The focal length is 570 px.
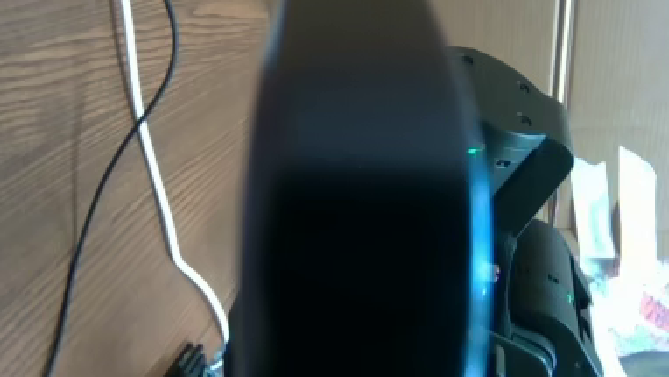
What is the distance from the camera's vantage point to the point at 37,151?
1.405 ft

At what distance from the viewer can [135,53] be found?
0.551m

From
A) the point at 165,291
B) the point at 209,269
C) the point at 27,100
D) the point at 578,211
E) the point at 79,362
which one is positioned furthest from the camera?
the point at 578,211

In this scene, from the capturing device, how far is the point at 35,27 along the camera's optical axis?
16.70 inches

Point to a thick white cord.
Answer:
(156, 177)

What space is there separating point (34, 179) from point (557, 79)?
0.723 metres

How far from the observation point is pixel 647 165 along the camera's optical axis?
87.9cm

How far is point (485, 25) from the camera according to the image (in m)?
0.847

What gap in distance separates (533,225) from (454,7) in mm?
618

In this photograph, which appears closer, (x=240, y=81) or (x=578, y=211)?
(x=240, y=81)

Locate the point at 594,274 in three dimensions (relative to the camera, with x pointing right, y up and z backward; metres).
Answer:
(0.433, -0.144, -0.970)

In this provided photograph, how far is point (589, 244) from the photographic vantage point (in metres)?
0.946

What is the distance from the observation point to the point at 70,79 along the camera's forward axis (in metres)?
0.462

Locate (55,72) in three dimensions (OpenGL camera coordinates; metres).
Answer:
(-0.225, 0.093, -0.446)

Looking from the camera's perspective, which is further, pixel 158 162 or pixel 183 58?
pixel 183 58

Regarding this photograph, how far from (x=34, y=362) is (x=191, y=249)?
25.2cm

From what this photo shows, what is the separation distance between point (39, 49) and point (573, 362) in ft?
1.380

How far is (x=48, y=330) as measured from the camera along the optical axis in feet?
1.450
